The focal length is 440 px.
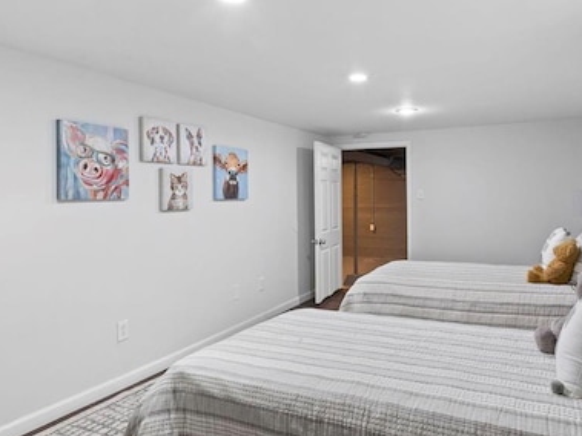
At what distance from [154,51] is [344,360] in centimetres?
208

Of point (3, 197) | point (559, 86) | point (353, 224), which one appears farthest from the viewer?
point (353, 224)

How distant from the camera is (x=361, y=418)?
1476 millimetres

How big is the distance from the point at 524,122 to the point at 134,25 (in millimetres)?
4457

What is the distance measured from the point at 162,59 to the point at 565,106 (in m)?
3.73

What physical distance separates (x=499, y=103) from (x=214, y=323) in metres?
3.43

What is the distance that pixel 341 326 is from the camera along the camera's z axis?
7.74 ft

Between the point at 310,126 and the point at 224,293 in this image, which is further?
the point at 310,126

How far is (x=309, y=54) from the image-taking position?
2.69m

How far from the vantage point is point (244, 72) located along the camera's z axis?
10.3ft

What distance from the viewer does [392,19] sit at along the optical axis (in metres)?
2.10

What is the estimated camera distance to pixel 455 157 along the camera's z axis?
17.9 ft

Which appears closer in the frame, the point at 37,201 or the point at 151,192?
the point at 37,201

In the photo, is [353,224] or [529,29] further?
[353,224]

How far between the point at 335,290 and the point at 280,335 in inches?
157

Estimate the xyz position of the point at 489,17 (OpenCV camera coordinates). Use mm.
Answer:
(983, -995, 2040)

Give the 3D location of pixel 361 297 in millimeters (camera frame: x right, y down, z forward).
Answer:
(548, 592, 3351)

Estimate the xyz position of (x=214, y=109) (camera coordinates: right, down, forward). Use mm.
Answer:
(-700, -1031, 4290)

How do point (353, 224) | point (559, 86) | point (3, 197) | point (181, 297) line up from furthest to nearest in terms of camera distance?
1. point (353, 224)
2. point (181, 297)
3. point (559, 86)
4. point (3, 197)

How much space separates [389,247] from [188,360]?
5.89 meters

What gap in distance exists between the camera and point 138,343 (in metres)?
3.63

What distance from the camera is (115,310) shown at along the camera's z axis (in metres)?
3.45

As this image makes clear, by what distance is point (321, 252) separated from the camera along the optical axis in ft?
18.5
